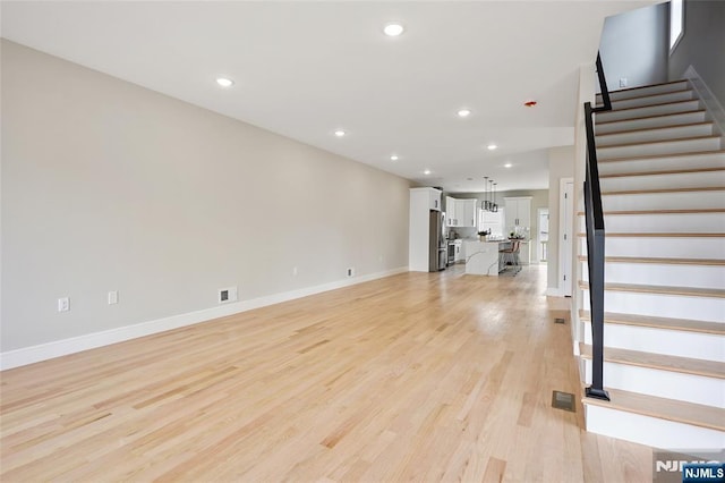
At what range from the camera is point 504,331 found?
3.93 m

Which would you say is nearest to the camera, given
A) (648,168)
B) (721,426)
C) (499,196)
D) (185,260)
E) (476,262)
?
(721,426)

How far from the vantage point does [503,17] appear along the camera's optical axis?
241 centimetres

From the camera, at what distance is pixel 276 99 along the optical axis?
155 inches

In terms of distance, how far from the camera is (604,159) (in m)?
3.82

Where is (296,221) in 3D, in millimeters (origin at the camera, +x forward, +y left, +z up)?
(5746, 1100, 329)

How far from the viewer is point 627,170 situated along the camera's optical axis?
139 inches

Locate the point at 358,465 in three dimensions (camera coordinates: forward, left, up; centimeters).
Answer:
(165, 2, -107)

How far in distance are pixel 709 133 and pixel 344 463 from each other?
15.4 ft

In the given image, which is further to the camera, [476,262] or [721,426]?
[476,262]

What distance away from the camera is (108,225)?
3359 mm

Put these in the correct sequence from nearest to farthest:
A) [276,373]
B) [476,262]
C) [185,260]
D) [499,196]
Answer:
[276,373], [185,260], [476,262], [499,196]

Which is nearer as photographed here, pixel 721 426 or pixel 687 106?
pixel 721 426

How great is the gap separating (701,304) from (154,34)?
4.19m

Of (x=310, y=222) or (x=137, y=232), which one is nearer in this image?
(x=137, y=232)

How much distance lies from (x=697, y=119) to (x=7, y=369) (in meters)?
7.07

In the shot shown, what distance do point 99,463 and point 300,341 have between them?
76.6 inches

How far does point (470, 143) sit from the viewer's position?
19.0ft

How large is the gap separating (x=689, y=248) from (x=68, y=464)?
4.00 metres

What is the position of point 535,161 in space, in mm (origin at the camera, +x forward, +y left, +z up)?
(7266, -3624, 1675)

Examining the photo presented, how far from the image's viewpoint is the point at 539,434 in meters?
1.91

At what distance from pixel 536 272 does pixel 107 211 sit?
31.7 feet

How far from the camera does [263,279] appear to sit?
16.8ft
